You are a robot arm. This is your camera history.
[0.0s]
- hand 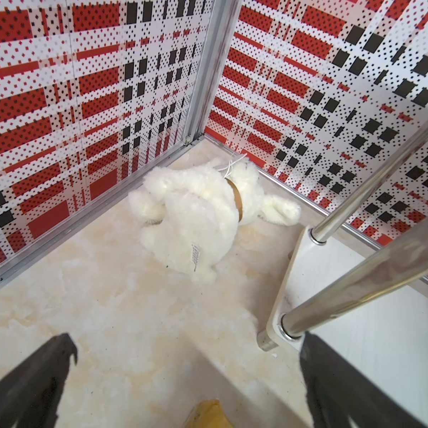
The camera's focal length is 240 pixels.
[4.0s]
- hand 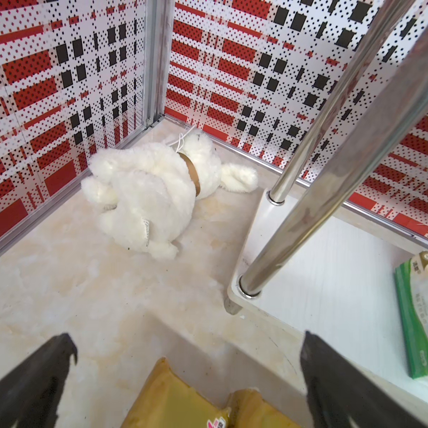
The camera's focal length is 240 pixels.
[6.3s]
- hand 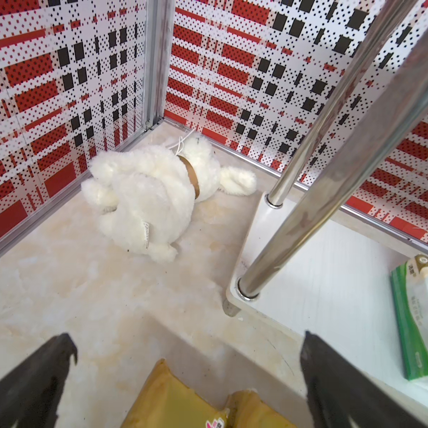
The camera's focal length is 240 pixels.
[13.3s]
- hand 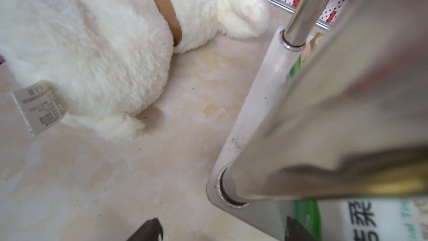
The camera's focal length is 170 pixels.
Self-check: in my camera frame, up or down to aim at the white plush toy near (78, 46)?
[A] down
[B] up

B

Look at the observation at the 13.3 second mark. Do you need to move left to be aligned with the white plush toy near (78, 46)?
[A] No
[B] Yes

B

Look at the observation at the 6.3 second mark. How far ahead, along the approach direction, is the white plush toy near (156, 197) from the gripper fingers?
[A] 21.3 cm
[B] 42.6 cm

A

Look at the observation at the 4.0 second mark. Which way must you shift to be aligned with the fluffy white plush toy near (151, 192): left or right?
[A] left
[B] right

A

